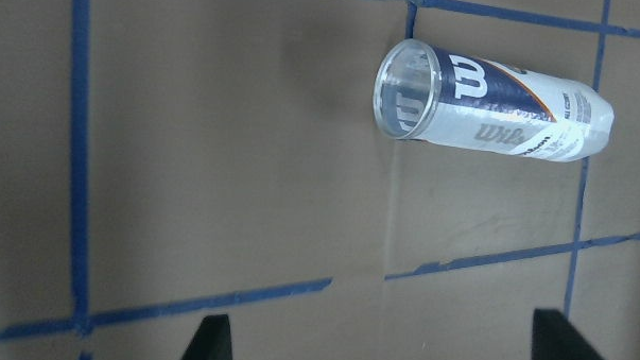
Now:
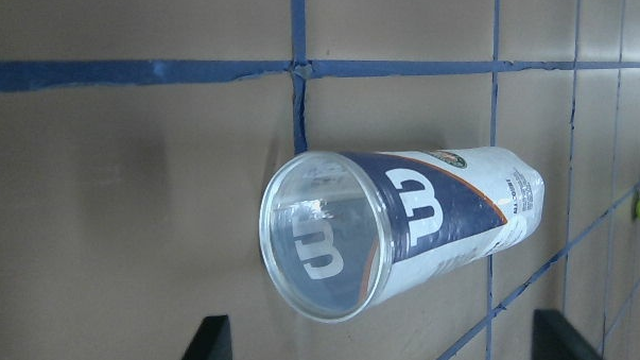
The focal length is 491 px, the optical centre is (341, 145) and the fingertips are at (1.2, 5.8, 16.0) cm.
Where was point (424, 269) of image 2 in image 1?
[467, 121]
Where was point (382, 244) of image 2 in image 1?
[433, 91]
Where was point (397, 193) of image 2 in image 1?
[452, 66]
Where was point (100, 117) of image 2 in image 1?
[296, 5]
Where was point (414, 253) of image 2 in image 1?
[457, 103]
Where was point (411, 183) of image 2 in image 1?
[466, 65]
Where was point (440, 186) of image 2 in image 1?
[491, 74]
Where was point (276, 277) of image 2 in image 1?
[378, 114]
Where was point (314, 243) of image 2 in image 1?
[405, 98]
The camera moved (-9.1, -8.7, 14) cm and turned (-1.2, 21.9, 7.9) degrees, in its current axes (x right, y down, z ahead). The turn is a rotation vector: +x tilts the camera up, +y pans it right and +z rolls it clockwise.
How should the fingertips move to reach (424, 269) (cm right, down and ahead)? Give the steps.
Same point in image 1: (467, 121)
Lens distortion: small
With the camera's turn undone = (467, 121) rotated by (1.2, -21.9, -7.9) degrees = (272, 107)
Shift in y = 107 - 269 = -162 px
Pixels from centre = 107 - 145 = -38 px
Depth = (focal length * move down - pixels from centre * move ahead) / shift = (491 * (-8.7) - (-38) * 14) / (-162) = (-4271.7 - (-532)) / (-162) = -3739.7 / (-162) = 23.1 cm
Right of the camera = (x - centre x) * depth / focal length = (424 - 341) * 23.1 / 491 = 3.9 cm
Down from the camera = (y - centre y) * depth / focal length = (269 - 145) * 23.1 / 491 = 5.8 cm
From the fingertips = (right, down, depth) - fingertips = (3.9, 5.8, 23.1) - (1.2, 5.8, 16.0) = (2.7, 0.0, 7.1) cm
Between the fingers? no
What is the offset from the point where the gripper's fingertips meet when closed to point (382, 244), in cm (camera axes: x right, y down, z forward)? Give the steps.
Same point in image 1: (433, 91)
Lens distortion: small
With the camera's turn undone = (433, 91) rotated by (1.2, -21.9, -7.9) degrees = (234, 81)
Shift in y = 81 - 244 = -163 px
Pixels from centre = 81 - 145 = -64 px
Depth = (focal length * move down - pixels from centre * move ahead) / shift = (491 * (-8.7) - (-64) * 14) / (-163) = (-4271.7 - (-896)) / (-163) = -3375.7 / (-163) = 20.7 cm
Right of the camera = (x - centre x) * depth / focal length = (382 - 341) * 20.7 / 491 = 1.7 cm
Down from the camera = (y - centre y) * depth / focal length = (244 - 145) * 20.7 / 491 = 4.2 cm
From the fingertips = (right, down, depth) - fingertips = (1.7, 4.2, 20.7) - (1.2, 5.8, 16.0) = (0.5, -1.6, 4.7) cm
Between the fingers? no
